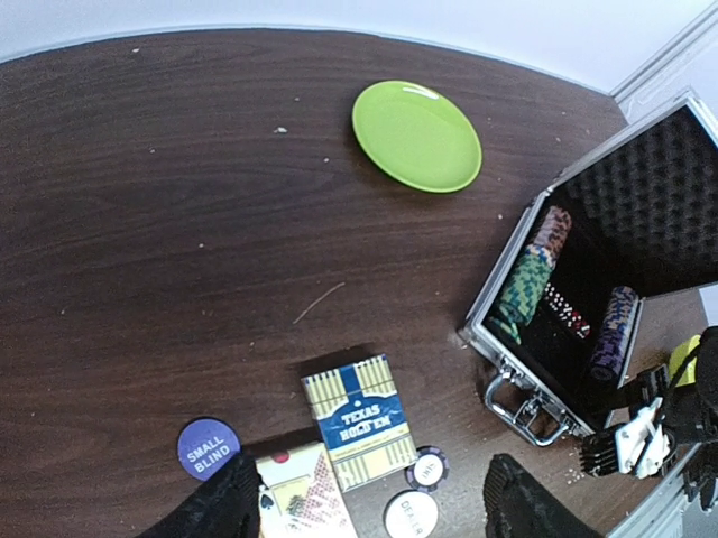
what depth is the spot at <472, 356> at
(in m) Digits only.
0.337
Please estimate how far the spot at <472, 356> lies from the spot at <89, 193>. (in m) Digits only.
0.380
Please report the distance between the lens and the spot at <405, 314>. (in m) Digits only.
0.328
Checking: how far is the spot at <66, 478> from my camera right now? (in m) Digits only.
0.195
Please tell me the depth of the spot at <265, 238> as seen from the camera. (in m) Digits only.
0.307
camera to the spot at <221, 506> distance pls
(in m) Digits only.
0.068
